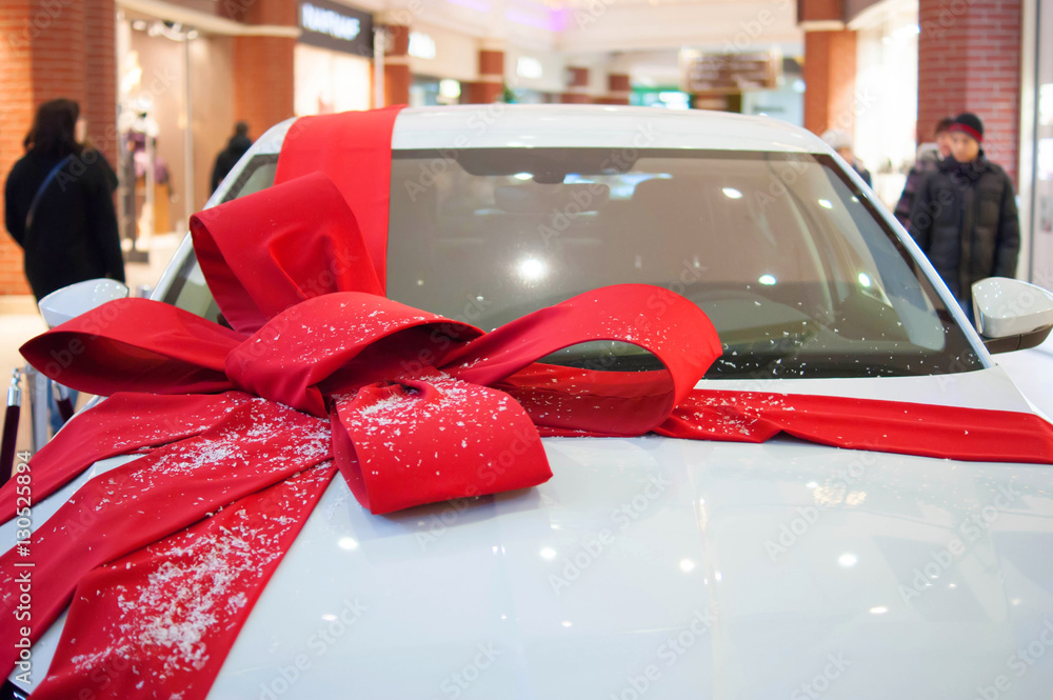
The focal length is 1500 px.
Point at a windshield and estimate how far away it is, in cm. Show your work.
Position in the image: (663, 236)
Endpoints: (234, 192), (948, 312)
Apparent size = √((948 − 234)² + (312 − 192)²) = 724 px
Physical size ≈ 140.6 cm
Depth = focal length × physical size / apparent size = 1500 × 140.6 / 724 = 291.3 cm
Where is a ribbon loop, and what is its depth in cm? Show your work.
Position in the image: (596, 387)
Endpoints: (444, 371), (718, 345)
Apparent size = √((718 − 444)² + (371 − 345)²) = 275 px
Physical size ≈ 44.6 cm
Depth = focal length × physical size / apparent size = 1500 × 44.6 / 275 = 243.3 cm
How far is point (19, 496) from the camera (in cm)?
226.9
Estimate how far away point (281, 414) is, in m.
2.399
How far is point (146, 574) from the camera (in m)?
2.032
